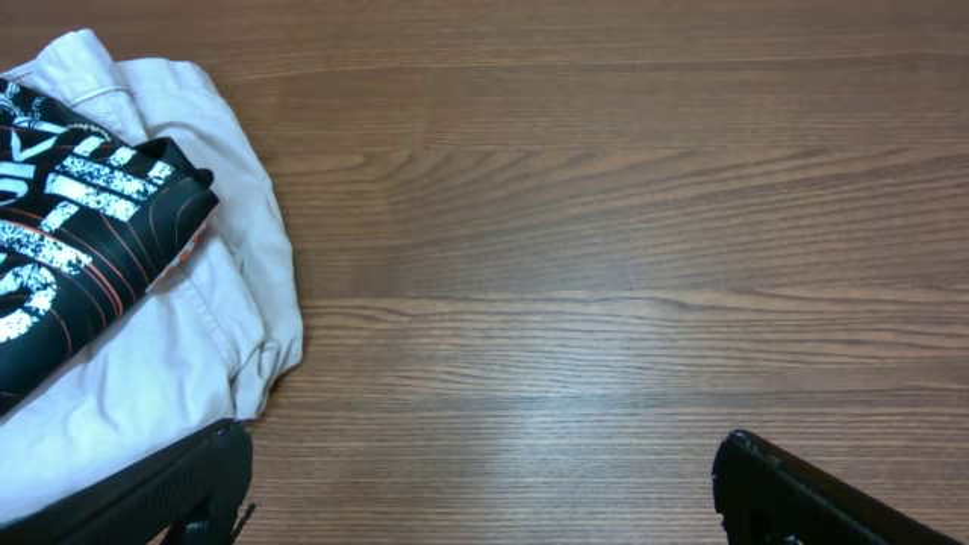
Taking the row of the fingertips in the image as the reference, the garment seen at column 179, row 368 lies above it.
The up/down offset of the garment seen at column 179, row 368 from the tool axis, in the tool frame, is 89 mm down.
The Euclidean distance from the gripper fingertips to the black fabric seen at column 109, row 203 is 261 mm.
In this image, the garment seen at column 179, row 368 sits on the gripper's left.
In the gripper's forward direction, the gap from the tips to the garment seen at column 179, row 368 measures 142 mm.
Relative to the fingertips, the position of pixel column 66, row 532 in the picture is lower.
